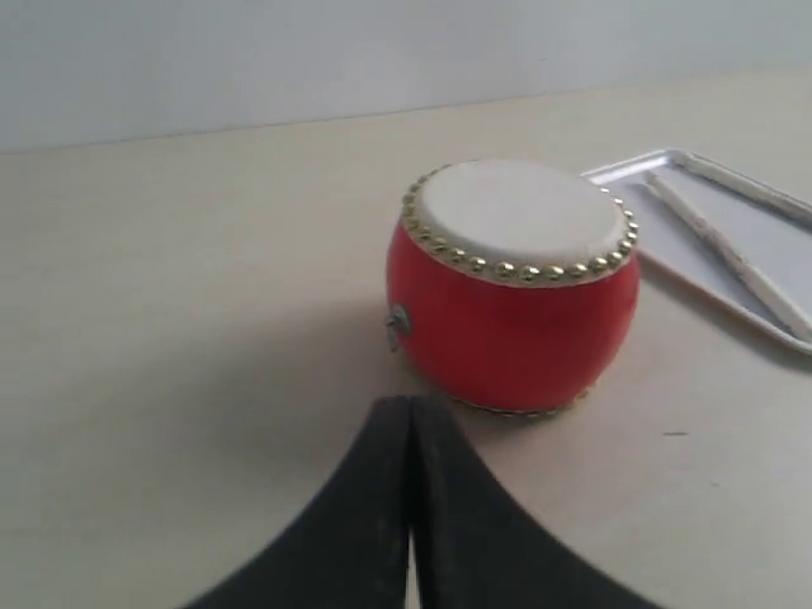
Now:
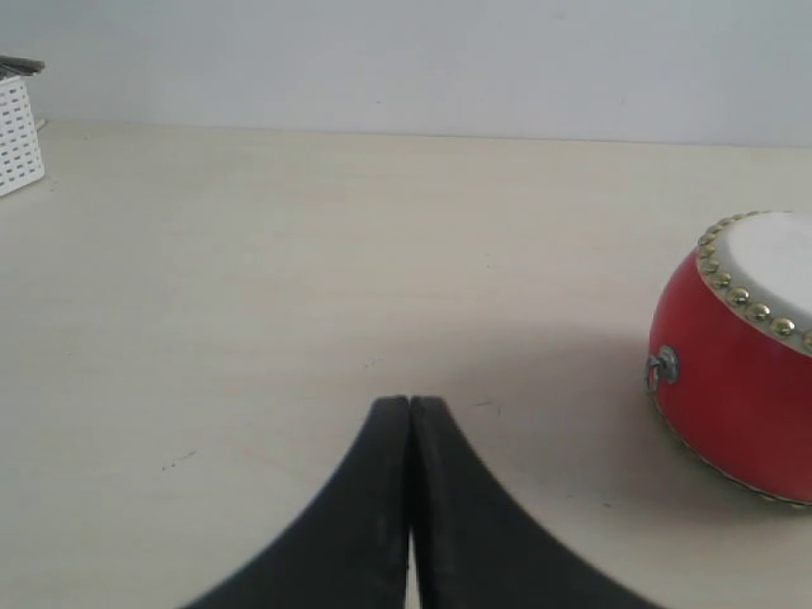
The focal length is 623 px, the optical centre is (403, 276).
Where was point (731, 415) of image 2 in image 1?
[457, 352]
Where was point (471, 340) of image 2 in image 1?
[226, 344]
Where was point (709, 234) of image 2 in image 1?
[411, 192]
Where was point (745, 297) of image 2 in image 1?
[442, 244]
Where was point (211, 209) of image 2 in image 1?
out of view
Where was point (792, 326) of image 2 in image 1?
[482, 262]
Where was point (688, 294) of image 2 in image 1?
[402, 252]
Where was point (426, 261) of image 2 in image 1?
[169, 274]
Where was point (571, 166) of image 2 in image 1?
[309, 149]
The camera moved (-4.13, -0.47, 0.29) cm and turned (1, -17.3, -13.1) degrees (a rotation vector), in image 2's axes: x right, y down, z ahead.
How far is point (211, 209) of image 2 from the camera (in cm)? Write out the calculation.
Same point in image 1: out of view, so can't triangulate
Depth ≈ 52.2 cm
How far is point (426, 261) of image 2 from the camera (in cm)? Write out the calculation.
Same point in image 1: (169, 274)
Lens distortion: small
Corrected for the turn = (169, 274) rotated by (-1, 17.3, 13.1) degrees = (371, 256)
Shift in x = 371 - 426 = -55 px
Pixels from centre = 371 - 403 = -32 px
Depth = (focal length * move right - pixels from centre * move ahead) / shift = (623 * (-4.13) - (-32) * 0.29) / (-55) = (-2572.99 - (-9.28)) / (-55) = -2563.71 / (-55) = 46.6 cm
